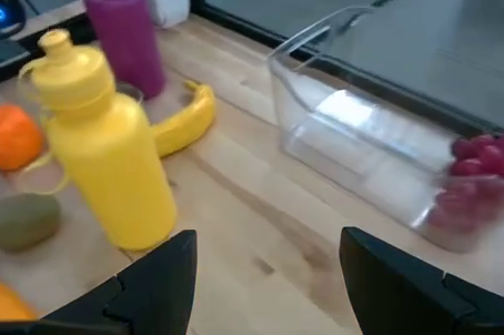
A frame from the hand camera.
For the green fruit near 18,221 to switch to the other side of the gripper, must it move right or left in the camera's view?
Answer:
right
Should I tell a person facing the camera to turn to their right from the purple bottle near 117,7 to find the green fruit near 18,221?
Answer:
yes
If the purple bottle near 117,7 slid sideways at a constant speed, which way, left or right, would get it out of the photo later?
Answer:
right
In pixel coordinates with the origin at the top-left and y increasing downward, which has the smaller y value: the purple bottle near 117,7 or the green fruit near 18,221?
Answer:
the purple bottle
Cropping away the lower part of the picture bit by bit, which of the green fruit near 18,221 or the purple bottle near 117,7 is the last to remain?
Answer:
the purple bottle
